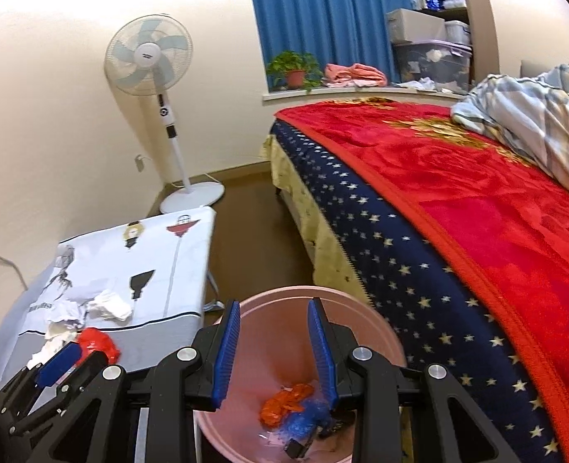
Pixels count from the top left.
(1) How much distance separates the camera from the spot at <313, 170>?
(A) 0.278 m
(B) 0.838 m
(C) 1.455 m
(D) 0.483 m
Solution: (D)
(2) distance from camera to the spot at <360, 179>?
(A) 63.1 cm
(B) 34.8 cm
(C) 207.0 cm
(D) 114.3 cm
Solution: (B)
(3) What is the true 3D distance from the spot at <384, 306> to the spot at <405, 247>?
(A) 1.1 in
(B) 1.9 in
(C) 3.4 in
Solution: (C)
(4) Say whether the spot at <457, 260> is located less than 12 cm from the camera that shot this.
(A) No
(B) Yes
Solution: (A)
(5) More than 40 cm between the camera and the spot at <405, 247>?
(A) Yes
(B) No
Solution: (B)
